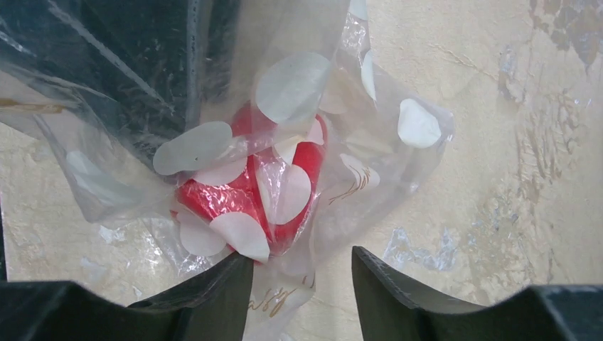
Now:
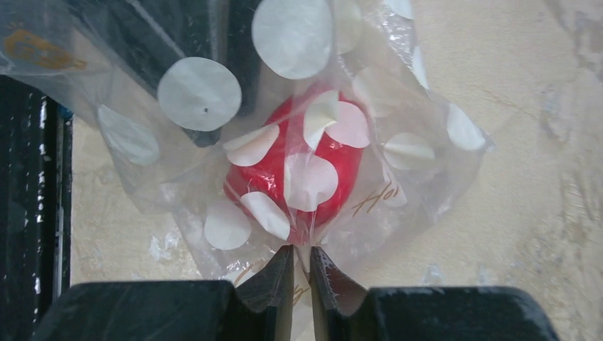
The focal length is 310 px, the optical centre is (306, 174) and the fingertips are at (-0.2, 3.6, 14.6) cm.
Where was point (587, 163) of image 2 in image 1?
[540, 123]
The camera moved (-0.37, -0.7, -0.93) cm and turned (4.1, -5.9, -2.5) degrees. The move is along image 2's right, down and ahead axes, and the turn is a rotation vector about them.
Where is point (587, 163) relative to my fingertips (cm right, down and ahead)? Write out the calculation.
Same point in image 1: (540, 123)
Lens distortion: small
Without the rotation = (540, 123) rotated by (-4.1, 5.9, 2.5) degrees = (594, 154)
Parallax in y = 154 - 163 = -9 px, too small to triangulate
Depth by eye ≈ 23.8 cm
Right of the camera ≈ 21.9 cm
Down from the camera ≈ -0.9 cm
Offset = (right, down, depth) - fingertips = (21.9, -0.9, 23.8) - (-0.2, 3.6, 14.6) = (22.1, -4.5, 9.2) cm
If I closed now, would that point be between the fingertips? no
